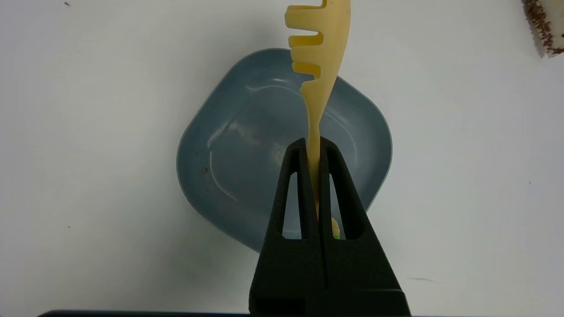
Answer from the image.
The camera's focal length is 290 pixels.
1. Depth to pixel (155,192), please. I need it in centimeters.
about 20.8 cm
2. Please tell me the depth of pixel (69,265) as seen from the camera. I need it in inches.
about 7.6 in
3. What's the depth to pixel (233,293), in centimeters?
about 20.8 cm
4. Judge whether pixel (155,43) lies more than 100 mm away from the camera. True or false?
true
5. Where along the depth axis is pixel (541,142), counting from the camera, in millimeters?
about 265 mm
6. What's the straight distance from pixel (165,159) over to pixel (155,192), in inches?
about 1.0 in
